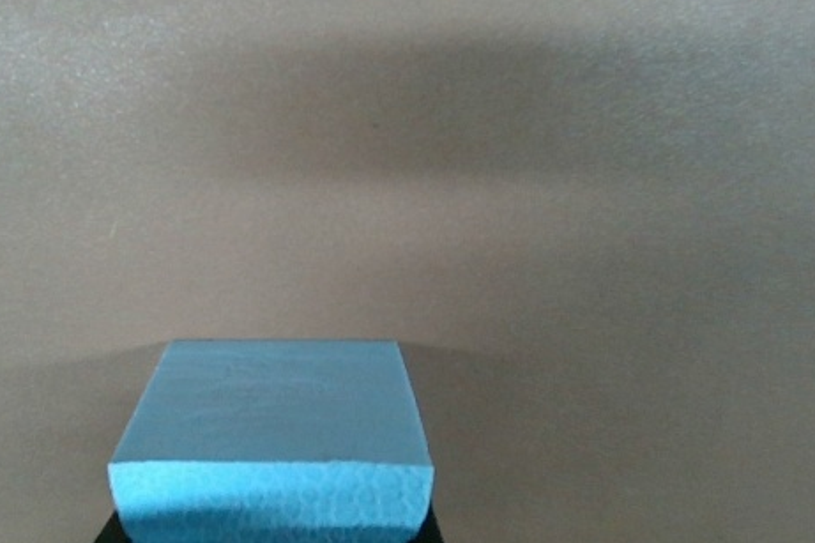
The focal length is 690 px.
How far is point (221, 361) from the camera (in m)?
0.160
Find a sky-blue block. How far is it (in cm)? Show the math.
Location: (271, 473)
Edges: (124, 521), (421, 521)
Size in pixels = 421 - 124 = 297 px
Real size: about 5.4 cm
Distance from the camera = focal length * real size / size in pixels = 690 * 5.4 / 297 = 12.5 cm
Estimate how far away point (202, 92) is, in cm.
16.2
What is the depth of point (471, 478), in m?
0.190
